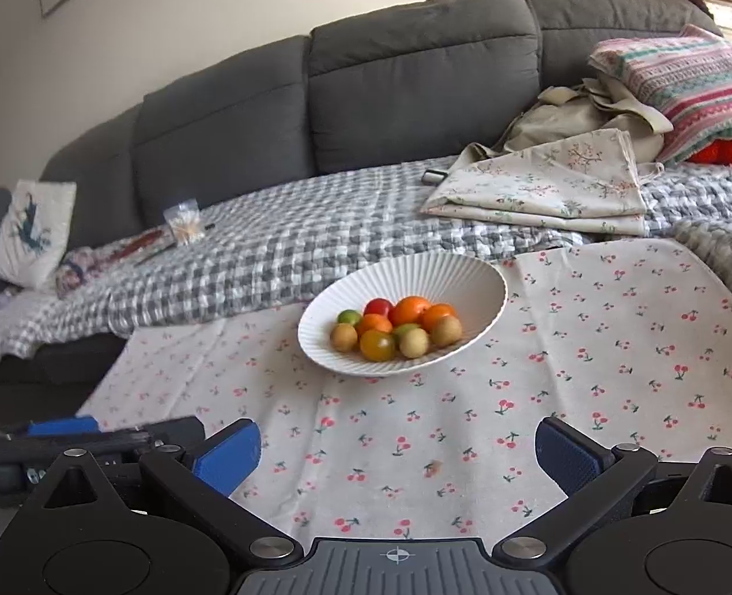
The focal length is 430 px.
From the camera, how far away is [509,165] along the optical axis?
0.66m

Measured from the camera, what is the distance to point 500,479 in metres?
0.26

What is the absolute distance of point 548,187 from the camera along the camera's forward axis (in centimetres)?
57.7

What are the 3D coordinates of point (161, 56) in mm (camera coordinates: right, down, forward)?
(-728, -841, 1210)

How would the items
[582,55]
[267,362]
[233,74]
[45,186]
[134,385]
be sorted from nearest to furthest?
[267,362] → [134,385] → [582,55] → [233,74] → [45,186]

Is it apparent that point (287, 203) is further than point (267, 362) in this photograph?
Yes

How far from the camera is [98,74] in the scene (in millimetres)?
1255

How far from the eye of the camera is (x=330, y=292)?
0.50m

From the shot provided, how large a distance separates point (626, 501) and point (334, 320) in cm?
41.7

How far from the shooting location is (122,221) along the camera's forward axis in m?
1.20

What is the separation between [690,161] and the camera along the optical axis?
542mm

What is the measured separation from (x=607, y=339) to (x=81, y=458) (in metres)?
0.39

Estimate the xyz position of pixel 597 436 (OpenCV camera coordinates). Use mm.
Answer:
(166, 99, 266)

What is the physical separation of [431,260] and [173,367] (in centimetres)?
36.3

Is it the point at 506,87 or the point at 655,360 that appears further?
the point at 506,87

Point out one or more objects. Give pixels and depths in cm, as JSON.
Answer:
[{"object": "fruits", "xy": [399, 327], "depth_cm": 40.1}]

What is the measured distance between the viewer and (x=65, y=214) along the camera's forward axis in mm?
1159

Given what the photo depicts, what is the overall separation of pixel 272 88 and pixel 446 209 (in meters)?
0.74
